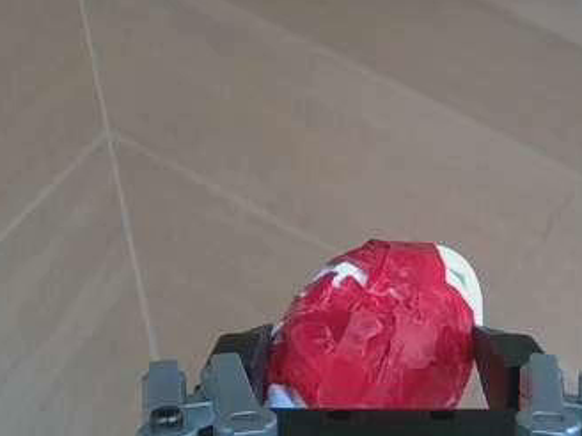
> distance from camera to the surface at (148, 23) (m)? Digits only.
0.462
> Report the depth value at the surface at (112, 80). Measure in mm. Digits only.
428
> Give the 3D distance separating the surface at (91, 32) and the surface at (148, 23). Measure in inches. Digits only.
1.5
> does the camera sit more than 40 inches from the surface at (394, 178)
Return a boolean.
false
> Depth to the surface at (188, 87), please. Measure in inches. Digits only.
17.2
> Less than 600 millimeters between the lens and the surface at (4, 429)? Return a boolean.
true
